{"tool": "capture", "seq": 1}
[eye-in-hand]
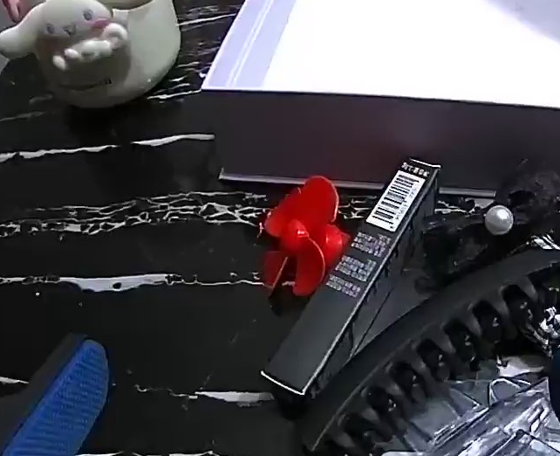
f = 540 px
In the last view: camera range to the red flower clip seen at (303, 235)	216 millimetres
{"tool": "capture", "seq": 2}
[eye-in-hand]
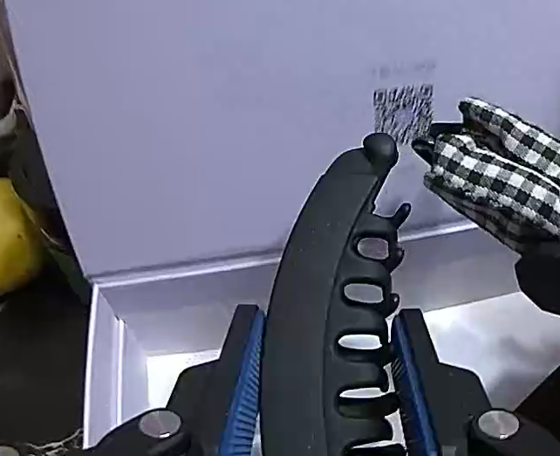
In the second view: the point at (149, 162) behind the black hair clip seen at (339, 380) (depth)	52 millimetres
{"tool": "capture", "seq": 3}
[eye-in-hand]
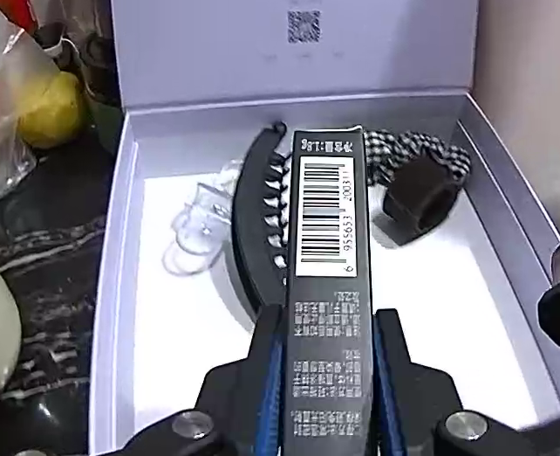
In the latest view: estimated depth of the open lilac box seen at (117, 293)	254 millimetres
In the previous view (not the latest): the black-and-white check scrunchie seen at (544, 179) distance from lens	111 millimetres
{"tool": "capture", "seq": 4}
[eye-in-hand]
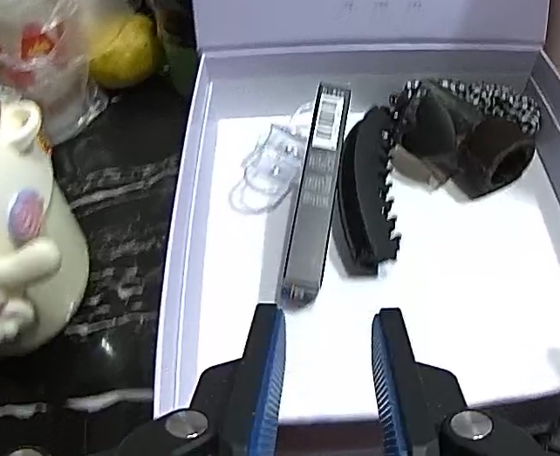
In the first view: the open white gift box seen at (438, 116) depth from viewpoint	219 millimetres
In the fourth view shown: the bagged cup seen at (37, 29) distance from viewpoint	295 millimetres
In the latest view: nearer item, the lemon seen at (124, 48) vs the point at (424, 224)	The point at (424, 224)
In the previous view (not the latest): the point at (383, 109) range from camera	334 millimetres
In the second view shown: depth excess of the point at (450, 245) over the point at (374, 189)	57 millimetres
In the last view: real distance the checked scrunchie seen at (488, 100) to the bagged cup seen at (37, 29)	289 millimetres
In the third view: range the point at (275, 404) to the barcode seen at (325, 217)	44 millimetres
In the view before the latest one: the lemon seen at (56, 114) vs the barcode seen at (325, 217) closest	The barcode
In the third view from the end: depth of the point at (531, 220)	108 millimetres
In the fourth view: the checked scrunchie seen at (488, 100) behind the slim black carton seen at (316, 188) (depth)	43 millimetres
